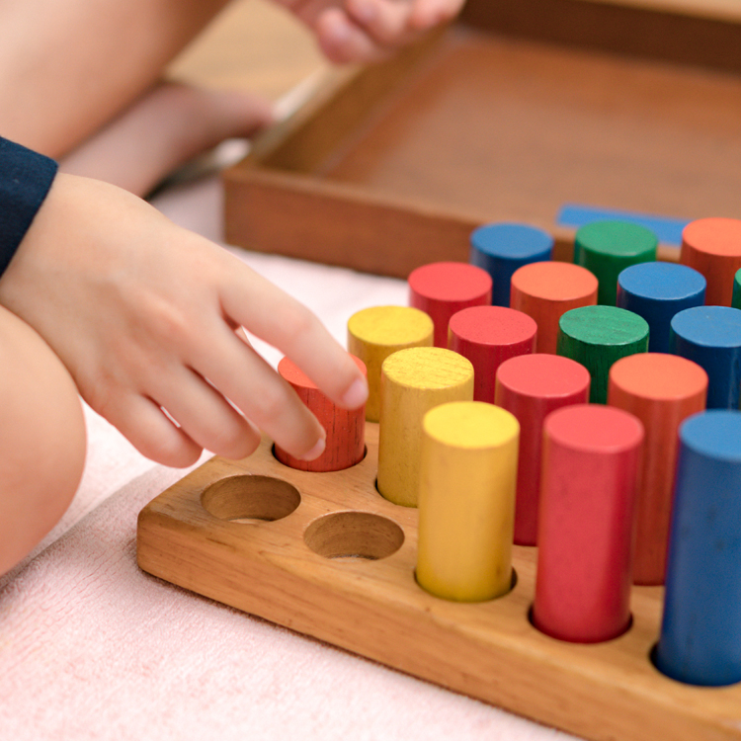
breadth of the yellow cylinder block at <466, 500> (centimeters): 2.4
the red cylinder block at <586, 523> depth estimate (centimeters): 38.1
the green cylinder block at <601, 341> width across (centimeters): 2.1
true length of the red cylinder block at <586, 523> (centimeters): 5.9
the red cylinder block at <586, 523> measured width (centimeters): 2.3
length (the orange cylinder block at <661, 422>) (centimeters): 6.0
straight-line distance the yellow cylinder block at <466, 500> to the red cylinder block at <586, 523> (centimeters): 3.3
